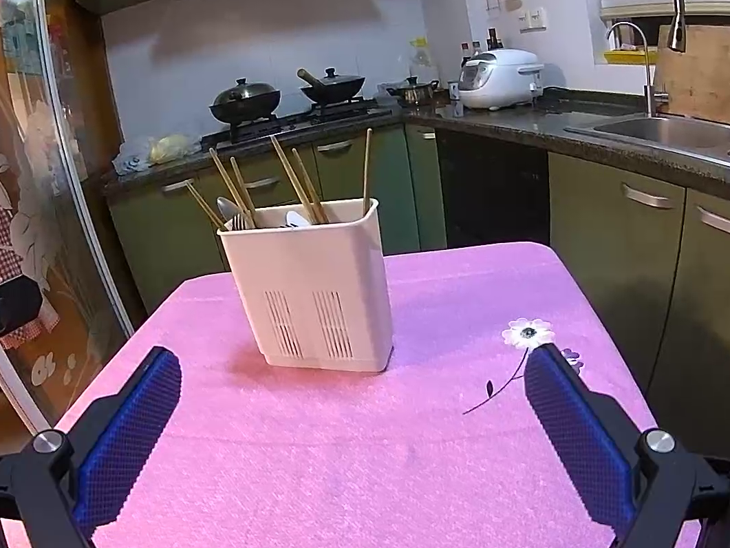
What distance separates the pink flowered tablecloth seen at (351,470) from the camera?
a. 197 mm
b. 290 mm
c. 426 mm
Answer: b
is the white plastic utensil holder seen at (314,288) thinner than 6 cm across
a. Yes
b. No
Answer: b
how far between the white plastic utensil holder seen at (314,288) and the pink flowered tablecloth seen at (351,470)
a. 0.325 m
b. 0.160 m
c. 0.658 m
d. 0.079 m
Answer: b
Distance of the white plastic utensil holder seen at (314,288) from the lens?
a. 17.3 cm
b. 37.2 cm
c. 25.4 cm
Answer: b
